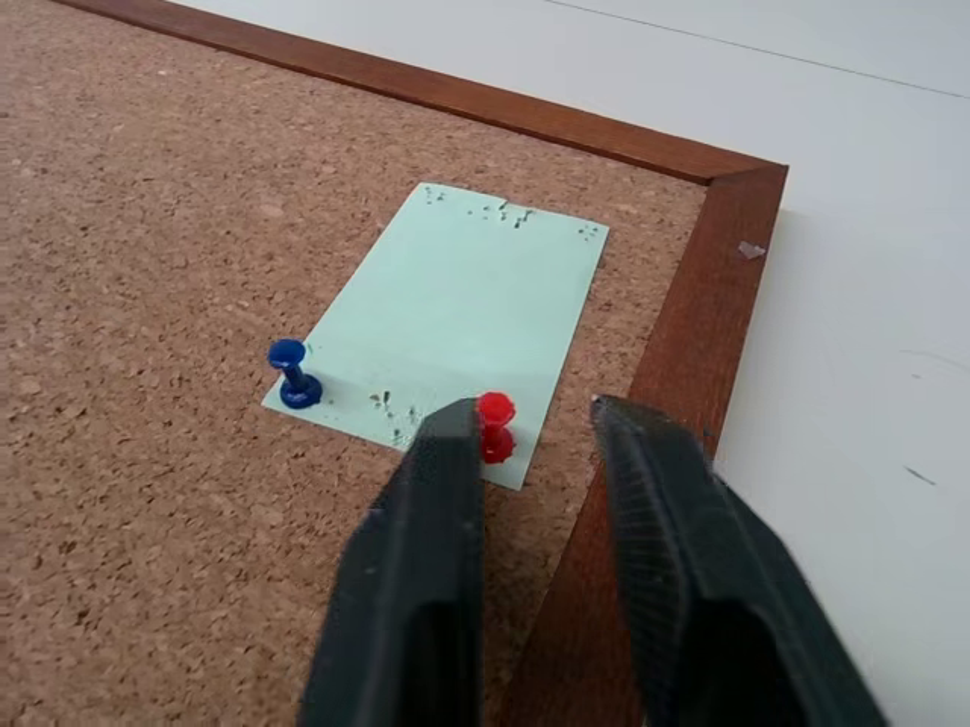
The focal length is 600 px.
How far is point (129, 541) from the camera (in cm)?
9.2
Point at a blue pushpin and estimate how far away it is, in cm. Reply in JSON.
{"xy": [291, 374], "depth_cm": 10.4}
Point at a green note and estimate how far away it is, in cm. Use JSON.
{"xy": [463, 321], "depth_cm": 12.3}
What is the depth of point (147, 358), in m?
0.114
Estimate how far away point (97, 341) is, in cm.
11.7
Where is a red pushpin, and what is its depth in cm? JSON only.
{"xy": [496, 426], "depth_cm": 10.0}
